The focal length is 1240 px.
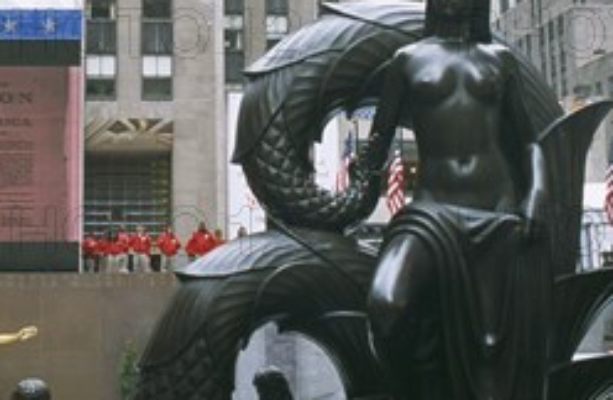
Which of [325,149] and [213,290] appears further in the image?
[325,149]

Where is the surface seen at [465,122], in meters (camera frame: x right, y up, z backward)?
(0.90, 0.44, -7.10)

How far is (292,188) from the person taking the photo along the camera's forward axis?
24.2 feet

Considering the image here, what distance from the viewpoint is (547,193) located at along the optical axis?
7042 mm

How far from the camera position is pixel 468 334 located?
21.9 ft

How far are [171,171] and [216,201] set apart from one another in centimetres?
329

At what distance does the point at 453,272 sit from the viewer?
6.64 meters

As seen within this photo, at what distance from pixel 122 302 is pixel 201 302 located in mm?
16219

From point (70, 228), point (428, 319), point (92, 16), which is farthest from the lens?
point (92, 16)

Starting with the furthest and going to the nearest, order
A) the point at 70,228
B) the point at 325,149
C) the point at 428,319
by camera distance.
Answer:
the point at 325,149
the point at 70,228
the point at 428,319

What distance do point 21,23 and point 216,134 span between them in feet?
81.3

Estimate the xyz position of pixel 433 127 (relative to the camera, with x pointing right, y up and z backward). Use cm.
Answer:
(72, 42, -710)

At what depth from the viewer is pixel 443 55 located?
719 cm

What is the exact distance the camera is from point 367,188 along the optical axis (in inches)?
296

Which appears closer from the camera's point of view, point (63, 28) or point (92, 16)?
point (63, 28)

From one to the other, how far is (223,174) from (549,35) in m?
27.2

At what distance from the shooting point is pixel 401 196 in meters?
24.7

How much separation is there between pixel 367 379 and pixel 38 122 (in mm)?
16696

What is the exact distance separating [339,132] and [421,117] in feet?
112

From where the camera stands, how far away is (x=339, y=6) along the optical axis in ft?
25.5

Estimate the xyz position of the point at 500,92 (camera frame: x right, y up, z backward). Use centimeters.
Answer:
(111, 62, -719)

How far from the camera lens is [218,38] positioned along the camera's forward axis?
5095 centimetres
